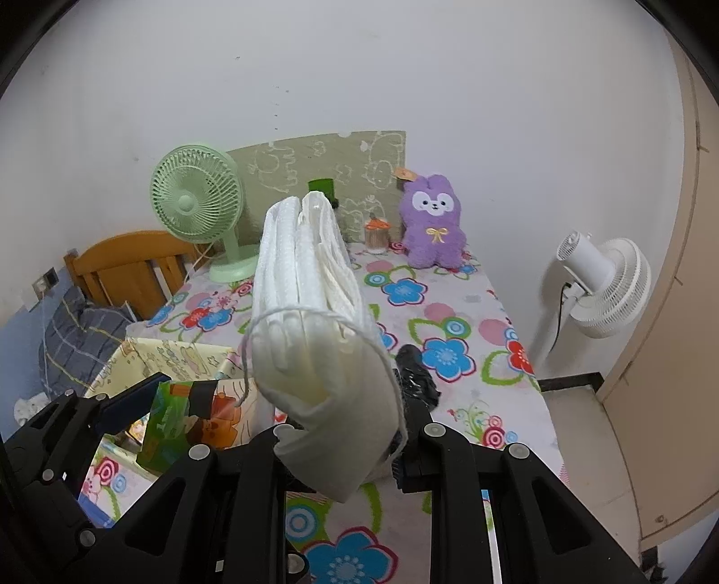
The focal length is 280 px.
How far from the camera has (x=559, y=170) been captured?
1.716 feet

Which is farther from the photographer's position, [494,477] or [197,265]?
[197,265]

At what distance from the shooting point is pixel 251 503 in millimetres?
48

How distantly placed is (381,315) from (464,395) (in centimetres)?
19.4

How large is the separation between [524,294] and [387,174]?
550 millimetres

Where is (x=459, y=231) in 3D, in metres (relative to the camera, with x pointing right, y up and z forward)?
(0.222, 0.165, 0.553)

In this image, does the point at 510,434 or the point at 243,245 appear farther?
the point at 243,245

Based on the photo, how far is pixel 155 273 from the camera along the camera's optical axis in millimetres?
804

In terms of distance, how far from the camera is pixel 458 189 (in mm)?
606

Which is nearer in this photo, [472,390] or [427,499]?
[427,499]

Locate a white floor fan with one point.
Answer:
(598, 283)

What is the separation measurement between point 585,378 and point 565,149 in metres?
1.11

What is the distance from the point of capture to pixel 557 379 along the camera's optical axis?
1.01 meters

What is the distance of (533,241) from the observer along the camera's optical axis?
65.3 cm

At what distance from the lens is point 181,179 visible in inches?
15.85

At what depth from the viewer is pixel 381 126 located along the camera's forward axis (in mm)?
536

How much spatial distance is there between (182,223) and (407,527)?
0.61m

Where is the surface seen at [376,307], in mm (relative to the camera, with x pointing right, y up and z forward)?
(33, 0, 469)
